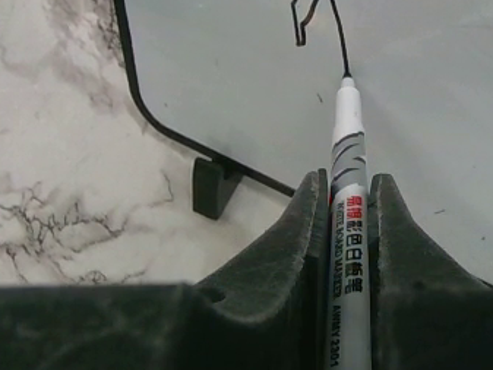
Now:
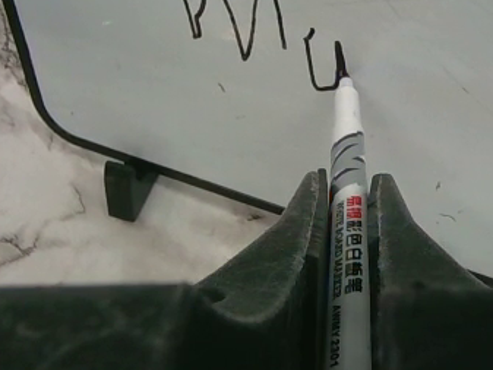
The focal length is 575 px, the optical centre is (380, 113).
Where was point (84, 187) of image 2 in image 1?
[173, 176]
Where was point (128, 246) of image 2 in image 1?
[211, 240]
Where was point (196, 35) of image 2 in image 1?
[300, 43]
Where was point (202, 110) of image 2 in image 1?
[298, 117]
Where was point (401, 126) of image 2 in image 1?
out of view
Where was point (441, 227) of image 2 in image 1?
out of view
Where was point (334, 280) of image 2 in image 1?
on the gripper
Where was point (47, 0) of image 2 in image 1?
out of view
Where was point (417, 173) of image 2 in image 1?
out of view
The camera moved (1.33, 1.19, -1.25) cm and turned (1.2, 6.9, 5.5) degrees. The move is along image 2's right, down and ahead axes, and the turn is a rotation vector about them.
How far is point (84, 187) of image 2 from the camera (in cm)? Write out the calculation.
Match in image 1: (173, 176)
Lens distortion: small
With the camera's turn undone = (173, 176) rotated by (-1.2, -6.9, -5.5) degrees = (98, 216)
Parallax in y = 216 − 187 = 29 px
Pixels from centre = 216 − 113 = 103 px
Depth = (focal length × move down − pixels from centre × move ahead) ÷ parallax = (575 × 1.19 − 103 × (-1.25)) ÷ 29 = (684.25 − (-128.75)) ÷ 29 = 813 ÷ 29 = 28.0 cm
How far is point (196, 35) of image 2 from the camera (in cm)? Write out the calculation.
Match in image 1: (300, 43)
Lens distortion: small
With the camera's turn undone = (300, 43) rotated by (-1.2, -6.9, -5.5) degrees = (222, 65)
Parallax in y = 65 − 35 = 30 px
Pixels from centre = 65 − 113 = -48 px
Depth = (focal length × move down − pixels from centre × move ahead) ÷ parallax = (575 × 1.19 − (-48) × (-1.25)) ÷ 30 = (684.25 − 60) ÷ 30 = 624.25 ÷ 30 = 20.8 cm
